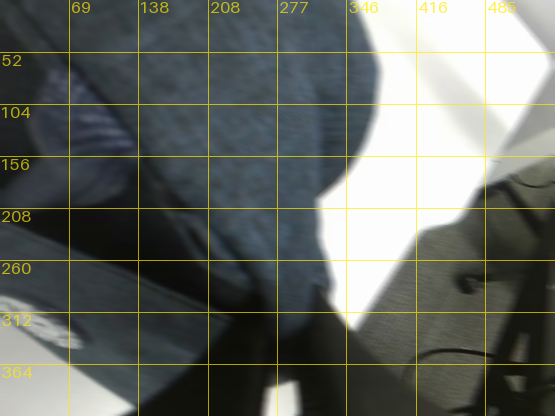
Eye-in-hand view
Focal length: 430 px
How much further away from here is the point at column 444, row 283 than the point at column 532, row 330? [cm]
98.5 centimetres
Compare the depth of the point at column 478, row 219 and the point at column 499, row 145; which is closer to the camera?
the point at column 499, row 145
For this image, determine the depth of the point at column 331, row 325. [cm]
9.1 centimetres
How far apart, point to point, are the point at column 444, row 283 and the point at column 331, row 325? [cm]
142.2 centimetres
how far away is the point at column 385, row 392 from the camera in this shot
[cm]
6.8 centimetres
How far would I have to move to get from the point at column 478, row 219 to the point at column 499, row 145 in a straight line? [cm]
120.0 centimetres
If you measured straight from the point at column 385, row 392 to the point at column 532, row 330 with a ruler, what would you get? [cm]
41.0 centimetres
